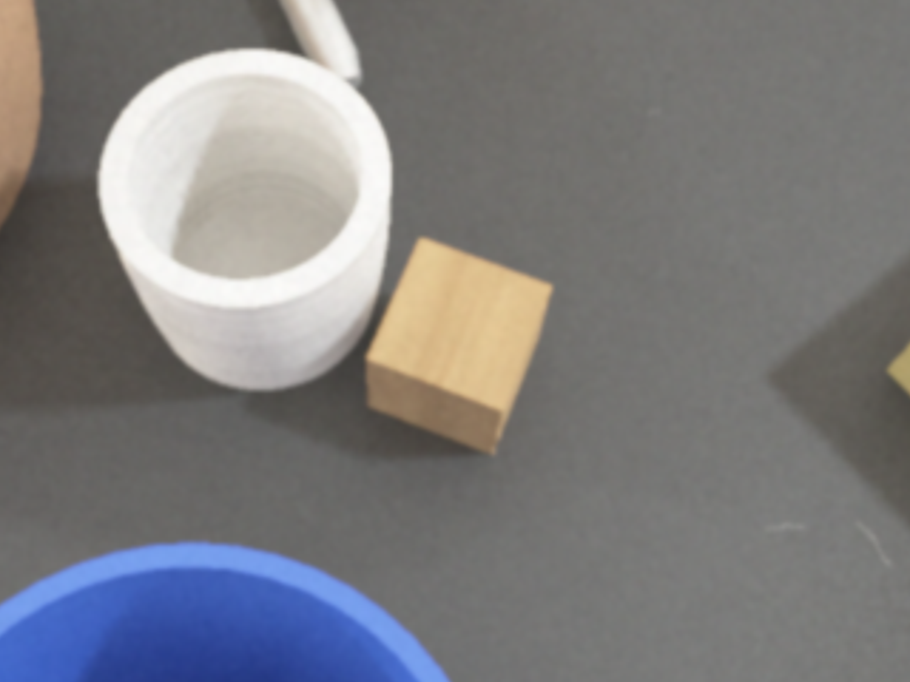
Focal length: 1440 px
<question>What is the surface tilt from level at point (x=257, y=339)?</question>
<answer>~88°</answer>
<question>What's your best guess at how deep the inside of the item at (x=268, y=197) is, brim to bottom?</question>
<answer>~5 cm</answer>
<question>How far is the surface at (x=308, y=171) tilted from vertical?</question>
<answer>~4°</answer>
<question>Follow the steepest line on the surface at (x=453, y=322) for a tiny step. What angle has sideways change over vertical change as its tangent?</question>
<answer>~90°</answer>
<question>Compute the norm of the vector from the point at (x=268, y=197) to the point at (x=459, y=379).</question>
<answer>~7 cm</answer>
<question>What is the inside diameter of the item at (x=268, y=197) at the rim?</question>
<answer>~4 cm</answer>
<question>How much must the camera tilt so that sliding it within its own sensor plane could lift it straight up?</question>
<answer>~68°</answer>
